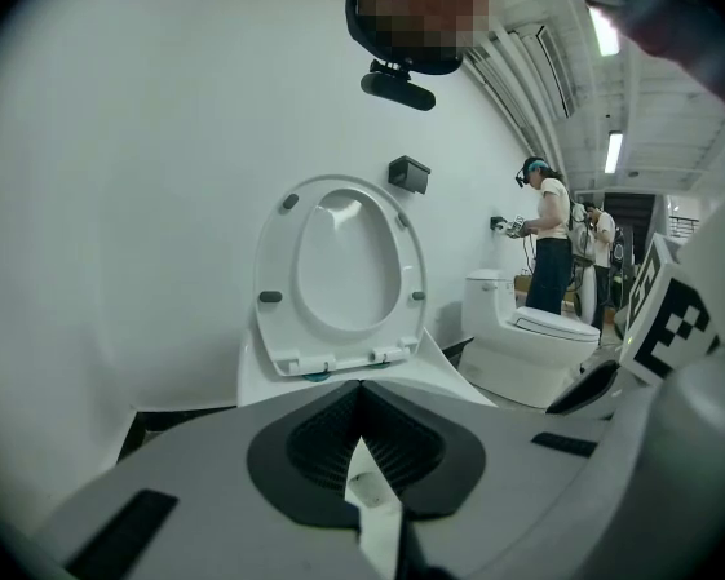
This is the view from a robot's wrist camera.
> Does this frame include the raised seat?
yes
